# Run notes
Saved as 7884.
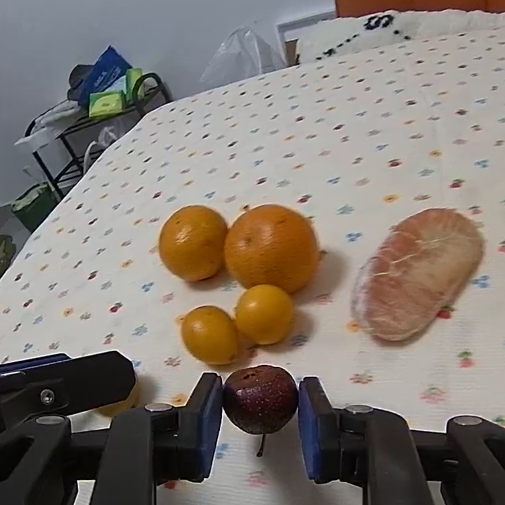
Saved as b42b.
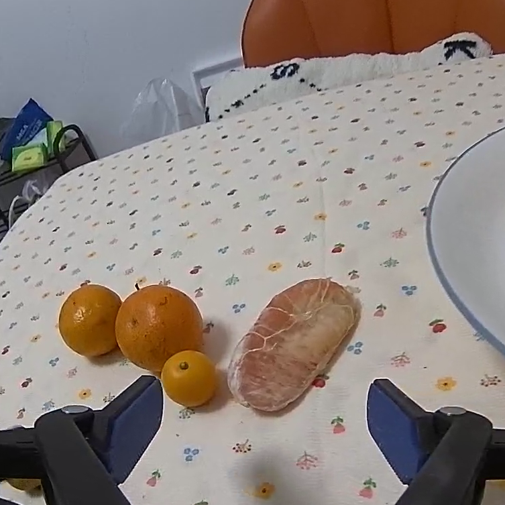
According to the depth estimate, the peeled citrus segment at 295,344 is eight inches from the camera.
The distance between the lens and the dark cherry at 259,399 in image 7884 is five inches.
